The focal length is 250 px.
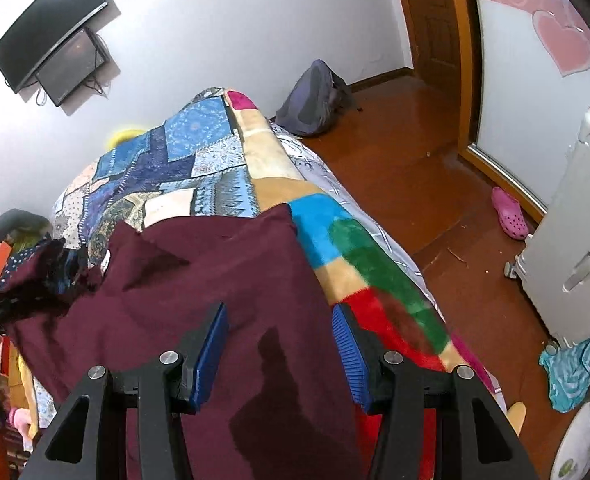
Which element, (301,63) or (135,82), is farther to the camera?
(301,63)

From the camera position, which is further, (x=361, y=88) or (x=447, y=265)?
(x=361, y=88)

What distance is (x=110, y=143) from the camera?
1.065m

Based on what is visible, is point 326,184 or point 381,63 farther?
point 381,63

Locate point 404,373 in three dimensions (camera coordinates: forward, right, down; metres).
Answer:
(0.065, 0.035, 0.041)

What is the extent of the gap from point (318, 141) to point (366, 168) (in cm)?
36.4

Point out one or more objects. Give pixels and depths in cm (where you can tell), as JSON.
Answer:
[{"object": "blue patchwork cover", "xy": [171, 160], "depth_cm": 58.4}, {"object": "pink shoe", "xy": [509, 213]}, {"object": "backpack", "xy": [315, 98], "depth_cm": 118.9}, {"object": "bright colour-block blanket", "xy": [368, 262], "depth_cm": 21.2}, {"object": "white cabinet", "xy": [573, 242]}, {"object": "large maroon garment", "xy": [212, 271]}]

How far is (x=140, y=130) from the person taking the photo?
1.120m

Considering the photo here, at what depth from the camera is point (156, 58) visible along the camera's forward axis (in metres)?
0.898

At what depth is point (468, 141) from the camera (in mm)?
829

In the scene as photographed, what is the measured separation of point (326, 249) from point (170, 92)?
1.361 meters

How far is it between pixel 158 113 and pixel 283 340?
4.722 feet

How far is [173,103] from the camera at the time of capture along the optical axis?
112.4 cm

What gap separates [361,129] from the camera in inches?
49.73

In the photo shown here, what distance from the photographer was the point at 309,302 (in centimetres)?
16.6

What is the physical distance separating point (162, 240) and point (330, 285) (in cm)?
19.5

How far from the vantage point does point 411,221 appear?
2.792 feet

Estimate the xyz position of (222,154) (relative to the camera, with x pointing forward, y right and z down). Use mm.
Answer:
(548, -169, -202)
